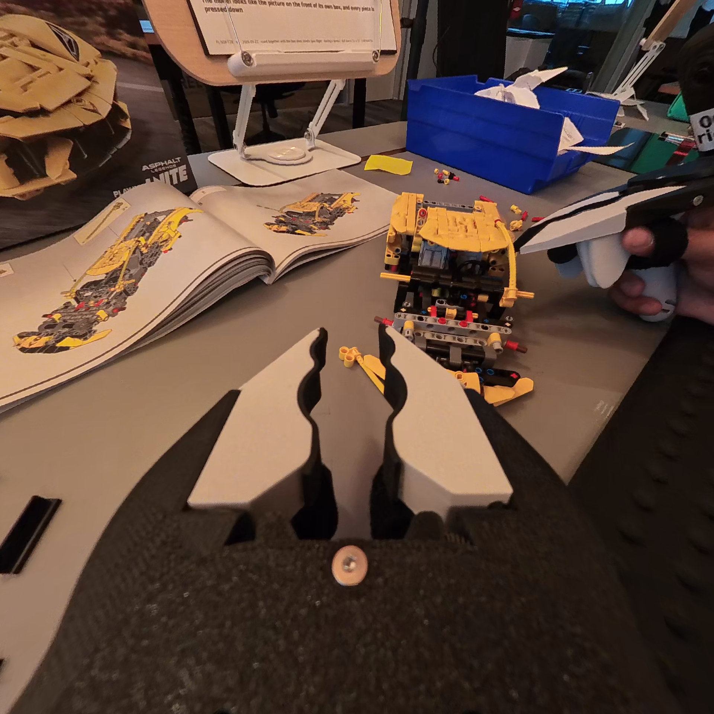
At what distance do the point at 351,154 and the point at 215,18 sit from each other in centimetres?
27.6

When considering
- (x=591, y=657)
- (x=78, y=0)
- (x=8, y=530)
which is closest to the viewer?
(x=591, y=657)

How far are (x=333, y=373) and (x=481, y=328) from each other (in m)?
0.115

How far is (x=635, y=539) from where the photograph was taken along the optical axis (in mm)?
143

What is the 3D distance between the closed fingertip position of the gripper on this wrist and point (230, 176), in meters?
0.448

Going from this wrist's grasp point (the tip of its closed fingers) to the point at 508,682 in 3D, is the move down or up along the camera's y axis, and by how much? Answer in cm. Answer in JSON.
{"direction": "down", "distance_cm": 5.6}

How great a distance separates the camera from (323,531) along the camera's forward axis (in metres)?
0.156

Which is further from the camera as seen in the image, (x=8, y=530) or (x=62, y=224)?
(x=62, y=224)

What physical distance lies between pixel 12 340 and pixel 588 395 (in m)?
0.431

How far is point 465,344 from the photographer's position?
0.224 m

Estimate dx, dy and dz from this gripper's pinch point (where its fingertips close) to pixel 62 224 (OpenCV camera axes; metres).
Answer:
(-0.317, -0.128, 0.169)

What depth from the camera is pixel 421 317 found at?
229 millimetres

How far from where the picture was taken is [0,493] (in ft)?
0.522

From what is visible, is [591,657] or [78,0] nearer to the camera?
[591,657]

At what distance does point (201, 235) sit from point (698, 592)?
0.378 meters

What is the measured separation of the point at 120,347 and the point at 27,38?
11.13 inches

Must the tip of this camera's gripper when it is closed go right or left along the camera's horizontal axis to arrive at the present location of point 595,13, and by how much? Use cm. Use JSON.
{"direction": "right", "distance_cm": 322.5}

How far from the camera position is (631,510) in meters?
0.151

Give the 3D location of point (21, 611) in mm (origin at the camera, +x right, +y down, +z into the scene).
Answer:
(-146, 110, 130)

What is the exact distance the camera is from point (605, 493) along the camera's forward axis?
0.519 ft

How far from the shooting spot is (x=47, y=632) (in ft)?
0.414

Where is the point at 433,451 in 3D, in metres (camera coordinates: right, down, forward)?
(0.019, 0.023, 0.074)

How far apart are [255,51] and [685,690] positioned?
0.557 m

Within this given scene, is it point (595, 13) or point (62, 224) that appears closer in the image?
point (62, 224)

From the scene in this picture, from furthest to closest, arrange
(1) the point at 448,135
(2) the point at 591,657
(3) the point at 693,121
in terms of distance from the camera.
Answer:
(1) the point at 448,135, (3) the point at 693,121, (2) the point at 591,657

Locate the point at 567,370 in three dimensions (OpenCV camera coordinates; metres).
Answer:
(0.167, 0.010, 0.238)

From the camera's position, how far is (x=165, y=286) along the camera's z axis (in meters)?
0.243
